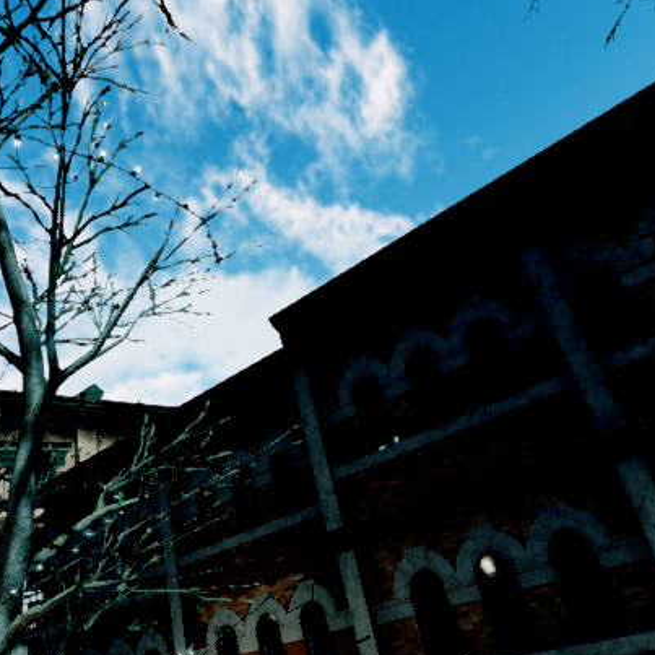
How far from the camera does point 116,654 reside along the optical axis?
35.0ft

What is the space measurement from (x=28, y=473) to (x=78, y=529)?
0.95m

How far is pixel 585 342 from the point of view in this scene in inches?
229

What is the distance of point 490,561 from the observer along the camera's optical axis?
638cm

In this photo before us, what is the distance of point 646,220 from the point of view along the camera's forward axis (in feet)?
19.1

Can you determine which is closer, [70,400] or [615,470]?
[615,470]

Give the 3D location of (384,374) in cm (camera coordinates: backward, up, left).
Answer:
(-759, -70, -88)

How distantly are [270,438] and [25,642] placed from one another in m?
7.32

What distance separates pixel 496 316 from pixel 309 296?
117 inches

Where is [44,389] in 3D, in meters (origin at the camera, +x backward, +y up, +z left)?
(-6.59, -0.75, 3.33)

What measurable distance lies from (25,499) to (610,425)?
658cm

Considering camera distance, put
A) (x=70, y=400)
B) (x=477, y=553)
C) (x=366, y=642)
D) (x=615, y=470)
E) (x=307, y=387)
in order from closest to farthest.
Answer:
(x=615, y=470) → (x=477, y=553) → (x=366, y=642) → (x=307, y=387) → (x=70, y=400)

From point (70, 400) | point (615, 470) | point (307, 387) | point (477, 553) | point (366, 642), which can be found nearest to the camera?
point (615, 470)

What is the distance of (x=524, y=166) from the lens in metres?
6.50

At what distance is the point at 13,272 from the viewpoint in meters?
7.24

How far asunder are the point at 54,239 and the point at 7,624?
13.2 ft

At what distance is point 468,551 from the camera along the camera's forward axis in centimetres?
639

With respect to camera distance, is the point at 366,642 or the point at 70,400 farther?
the point at 70,400

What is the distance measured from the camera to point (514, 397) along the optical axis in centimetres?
628

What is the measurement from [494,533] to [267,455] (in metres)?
4.43

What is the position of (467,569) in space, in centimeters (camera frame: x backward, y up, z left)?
(-636, -307, -180)

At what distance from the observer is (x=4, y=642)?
209 inches
